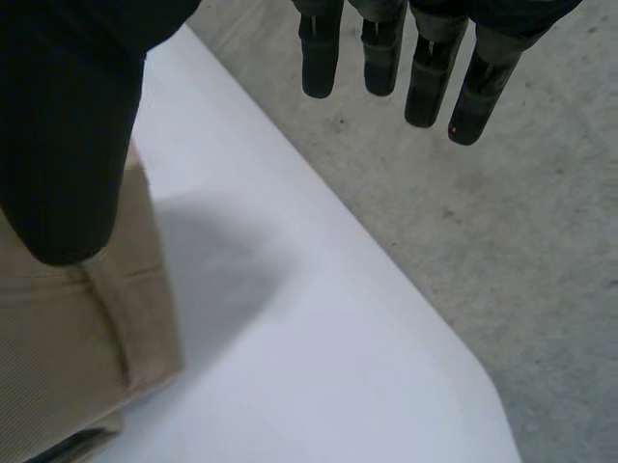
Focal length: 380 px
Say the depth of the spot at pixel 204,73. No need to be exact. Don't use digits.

Forty-seven centimetres.

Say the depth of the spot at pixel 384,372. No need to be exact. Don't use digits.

Thirty centimetres.

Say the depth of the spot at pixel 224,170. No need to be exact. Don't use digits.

Thirty-two centimetres.

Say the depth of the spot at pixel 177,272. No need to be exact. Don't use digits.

Twenty centimetres.

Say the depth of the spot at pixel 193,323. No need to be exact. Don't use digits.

Eighteen centimetres.

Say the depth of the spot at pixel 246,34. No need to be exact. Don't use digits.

Fifty-six centimetres.

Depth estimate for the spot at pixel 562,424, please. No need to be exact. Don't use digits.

Fifty-seven centimetres.

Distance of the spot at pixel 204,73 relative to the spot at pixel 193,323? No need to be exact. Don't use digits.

Thirty-eight centimetres.

